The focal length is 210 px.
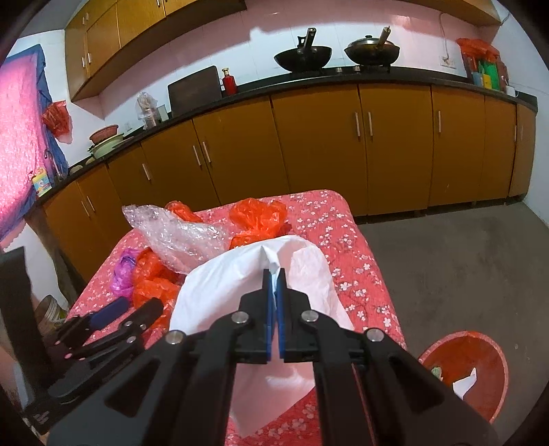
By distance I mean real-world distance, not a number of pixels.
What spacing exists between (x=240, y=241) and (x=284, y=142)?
761mm

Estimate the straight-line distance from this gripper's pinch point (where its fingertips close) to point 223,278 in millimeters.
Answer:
32

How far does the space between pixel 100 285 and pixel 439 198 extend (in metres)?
1.441

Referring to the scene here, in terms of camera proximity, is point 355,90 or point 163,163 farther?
point 163,163

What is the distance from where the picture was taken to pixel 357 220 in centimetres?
112.6

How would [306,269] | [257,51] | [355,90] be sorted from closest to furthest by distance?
1. [306,269]
2. [355,90]
3. [257,51]

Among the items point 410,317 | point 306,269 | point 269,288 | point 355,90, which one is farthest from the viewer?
point 355,90

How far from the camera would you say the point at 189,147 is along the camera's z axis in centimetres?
95.0

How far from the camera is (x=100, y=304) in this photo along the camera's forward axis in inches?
10.49

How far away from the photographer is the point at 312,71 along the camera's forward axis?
0.892m

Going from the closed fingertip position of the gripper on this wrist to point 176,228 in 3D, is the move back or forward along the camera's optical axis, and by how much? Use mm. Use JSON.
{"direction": "forward", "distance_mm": 101}

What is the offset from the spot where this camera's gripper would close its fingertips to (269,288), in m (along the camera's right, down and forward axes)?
(-0.003, -0.004, -0.027)

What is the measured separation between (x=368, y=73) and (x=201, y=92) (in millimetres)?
1116

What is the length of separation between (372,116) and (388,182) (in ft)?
1.091

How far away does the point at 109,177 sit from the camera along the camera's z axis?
1.092 m

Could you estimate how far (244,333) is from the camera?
0.236 feet

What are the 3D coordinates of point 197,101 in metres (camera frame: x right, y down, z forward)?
(-0.538, -0.874, 1.255)

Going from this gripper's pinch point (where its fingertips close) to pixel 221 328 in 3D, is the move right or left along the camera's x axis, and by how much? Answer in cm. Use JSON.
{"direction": "left", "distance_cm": 2.0}

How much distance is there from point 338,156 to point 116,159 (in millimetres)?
1316

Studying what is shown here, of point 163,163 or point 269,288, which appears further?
point 163,163

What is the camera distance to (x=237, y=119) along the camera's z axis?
0.853 m

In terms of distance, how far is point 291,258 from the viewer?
13.0cm

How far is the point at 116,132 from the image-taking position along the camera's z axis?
1356 mm

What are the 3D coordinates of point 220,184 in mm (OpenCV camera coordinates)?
(-268, -203, 1046)

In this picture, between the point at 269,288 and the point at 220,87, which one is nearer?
the point at 269,288

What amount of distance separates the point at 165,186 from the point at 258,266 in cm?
117.7

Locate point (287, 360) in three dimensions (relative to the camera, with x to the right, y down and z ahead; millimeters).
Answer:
(5, 51, 66)
